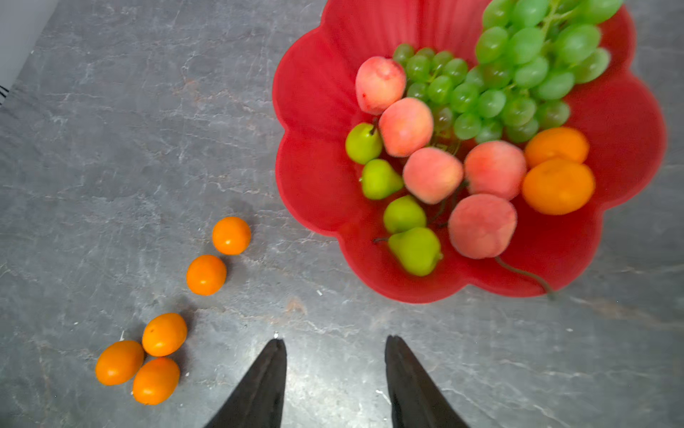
1. Along the approach axis only, how far from the fingertips to the red scalloped fruit bowl at (x=318, y=96) in cm?
About 16.9 centimetres.
2. how about the red scalloped fruit bowl at (x=318, y=96), up or down from the gripper's centerline in the gripper cam?
Camera frame says up.
3. By how much, and which way, is the red scalloped fruit bowl at (x=318, y=96) off to the side of the gripper in cm?
It's 1.7 centimetres to the left.
